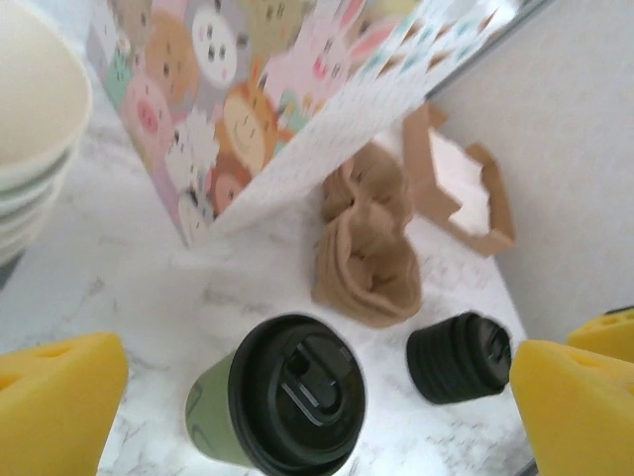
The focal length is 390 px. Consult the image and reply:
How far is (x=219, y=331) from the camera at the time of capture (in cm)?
31.9

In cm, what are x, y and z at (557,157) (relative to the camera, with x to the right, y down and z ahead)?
(43.4, -14.2, 69.1)

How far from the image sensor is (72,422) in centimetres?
7.7

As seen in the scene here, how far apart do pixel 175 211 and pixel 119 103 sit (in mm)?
112

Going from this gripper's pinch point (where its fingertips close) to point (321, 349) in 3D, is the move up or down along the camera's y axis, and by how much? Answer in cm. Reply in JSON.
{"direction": "down", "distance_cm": 3.4}

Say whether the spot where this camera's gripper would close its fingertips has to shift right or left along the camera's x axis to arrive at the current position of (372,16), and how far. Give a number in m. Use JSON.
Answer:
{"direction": "right", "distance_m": 0.025}

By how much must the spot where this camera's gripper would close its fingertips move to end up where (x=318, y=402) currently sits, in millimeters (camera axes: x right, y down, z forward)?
(1, 58, 108)

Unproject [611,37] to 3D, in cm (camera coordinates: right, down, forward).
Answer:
(49.0, -32.9, 63.7)

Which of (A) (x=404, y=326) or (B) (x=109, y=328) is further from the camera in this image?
(A) (x=404, y=326)

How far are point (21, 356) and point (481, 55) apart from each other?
91.1cm

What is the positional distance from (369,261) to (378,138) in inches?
10.93

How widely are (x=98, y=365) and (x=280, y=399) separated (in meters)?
0.124

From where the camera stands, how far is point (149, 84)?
12.04 inches

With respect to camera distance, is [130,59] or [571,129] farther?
[571,129]

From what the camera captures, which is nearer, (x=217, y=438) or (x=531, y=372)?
(x=531, y=372)

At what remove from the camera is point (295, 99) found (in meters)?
0.216

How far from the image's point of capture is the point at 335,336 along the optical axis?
0.232 meters

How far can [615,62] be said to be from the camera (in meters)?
0.631

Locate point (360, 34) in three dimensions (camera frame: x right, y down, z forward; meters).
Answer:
(0.021, -0.095, 0.180)

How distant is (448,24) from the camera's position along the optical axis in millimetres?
194

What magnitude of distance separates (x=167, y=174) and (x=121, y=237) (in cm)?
6.4

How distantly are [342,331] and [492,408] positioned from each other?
26.5cm

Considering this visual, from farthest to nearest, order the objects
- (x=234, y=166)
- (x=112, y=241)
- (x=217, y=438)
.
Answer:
(x=112, y=241) → (x=234, y=166) → (x=217, y=438)

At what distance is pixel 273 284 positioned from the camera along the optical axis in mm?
373

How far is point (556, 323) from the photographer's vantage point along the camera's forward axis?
680 millimetres

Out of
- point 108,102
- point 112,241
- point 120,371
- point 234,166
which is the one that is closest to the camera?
point 120,371

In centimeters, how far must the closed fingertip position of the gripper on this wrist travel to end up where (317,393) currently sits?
12.2
